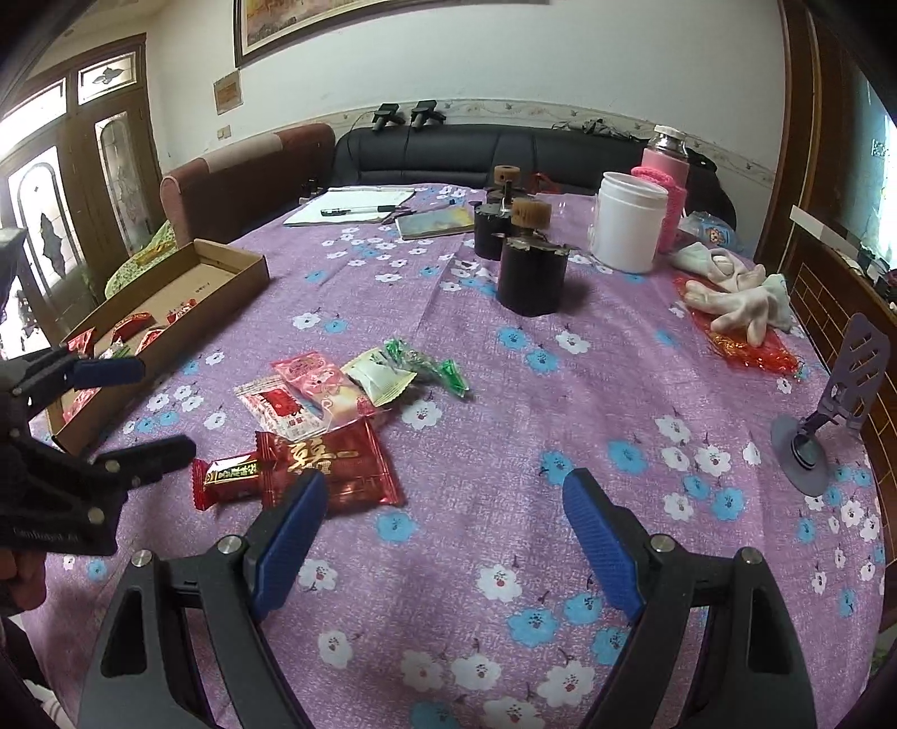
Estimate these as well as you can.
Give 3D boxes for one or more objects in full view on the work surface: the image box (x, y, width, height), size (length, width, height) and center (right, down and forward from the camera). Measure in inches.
- green candy wrapper: [383, 339, 87, 59]; [2.7, 0.7, 0.7]; [-0.7, 0.1, 9.0] in

